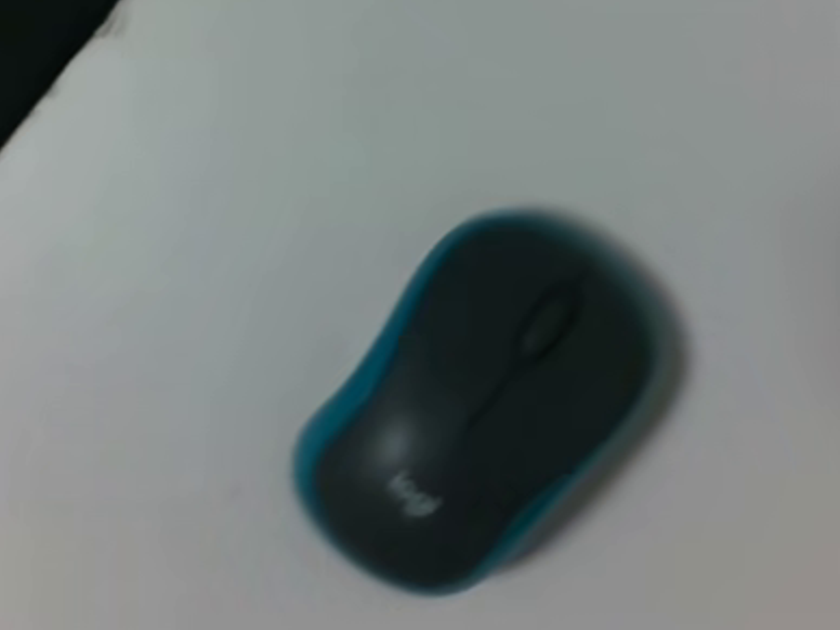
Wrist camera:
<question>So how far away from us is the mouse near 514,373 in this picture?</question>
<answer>29.0cm</answer>
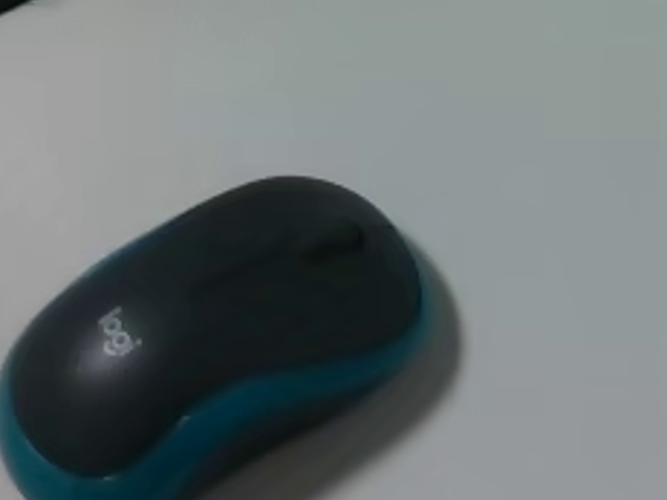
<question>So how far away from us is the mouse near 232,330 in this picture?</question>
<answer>37.3cm</answer>
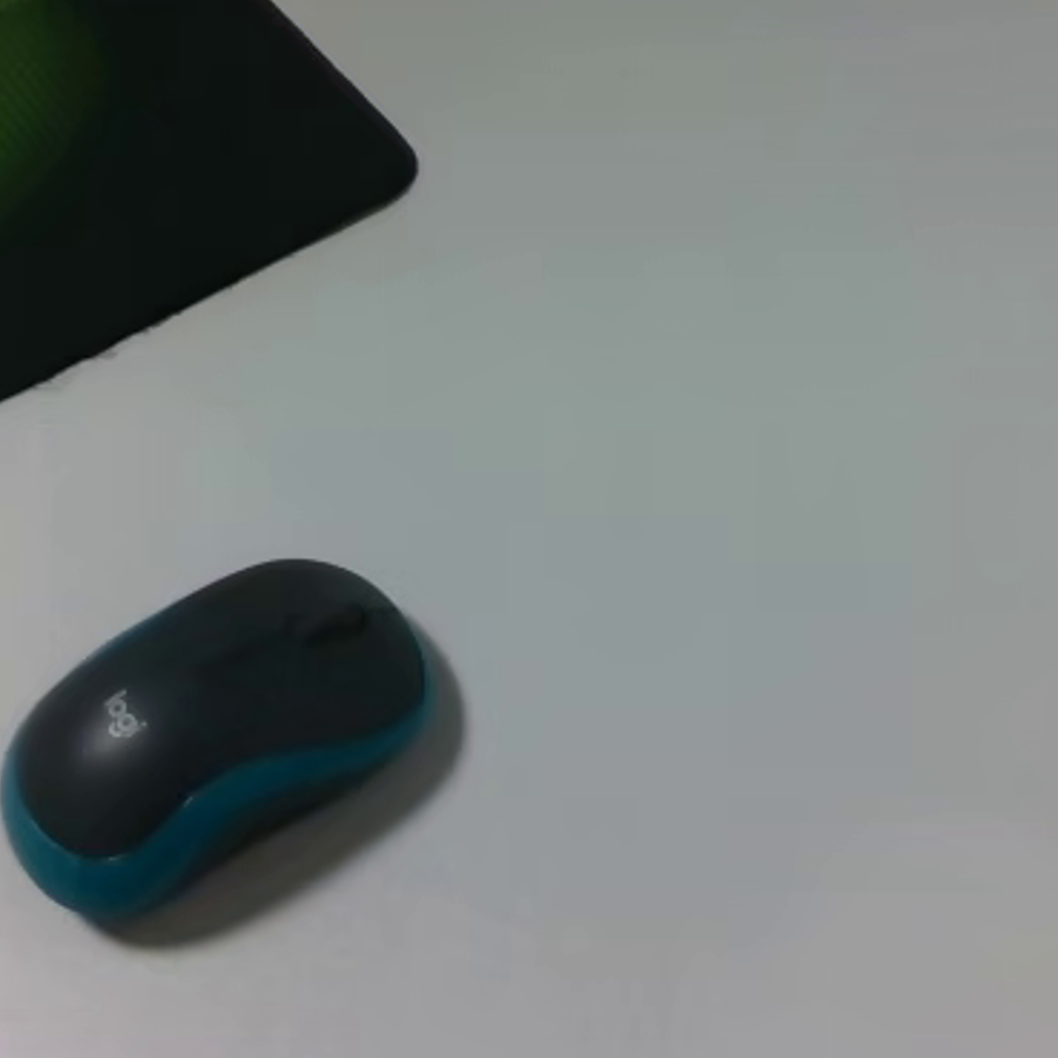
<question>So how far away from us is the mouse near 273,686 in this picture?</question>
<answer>37.8cm</answer>
